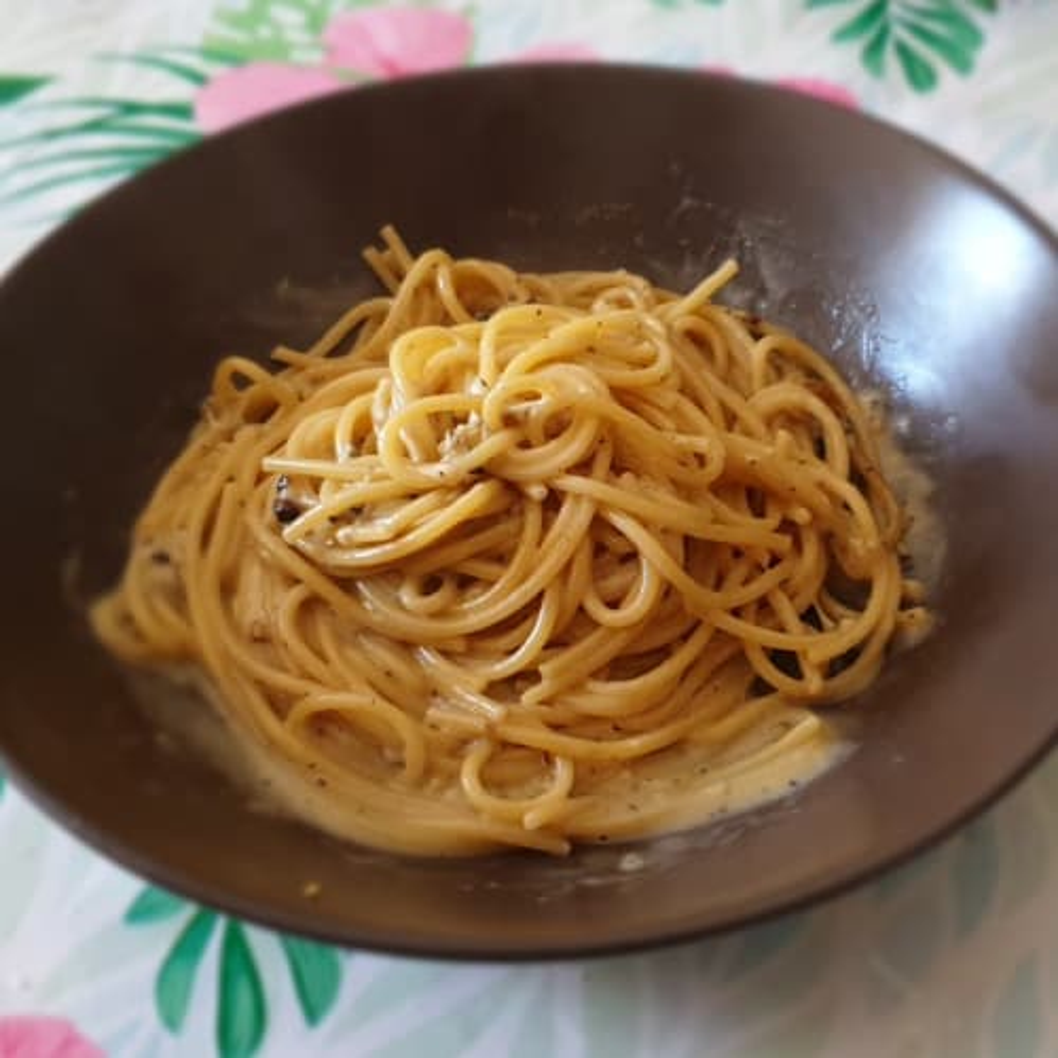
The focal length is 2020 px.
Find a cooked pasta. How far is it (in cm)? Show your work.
Position in the image: (525, 559)
Edge pixels: (125, 572), (900, 540)
Size in pixels = sqrt((900 - 125)^2 + (572 - 540)^2) = 776 px
Actual size ≈ 14.5 cm
Depth = focal length * actual size / size in pixels = 2020 * 14.5 / 776 = 37.7 cm
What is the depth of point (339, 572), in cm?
38.1
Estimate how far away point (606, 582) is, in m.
0.379
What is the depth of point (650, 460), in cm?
37.9
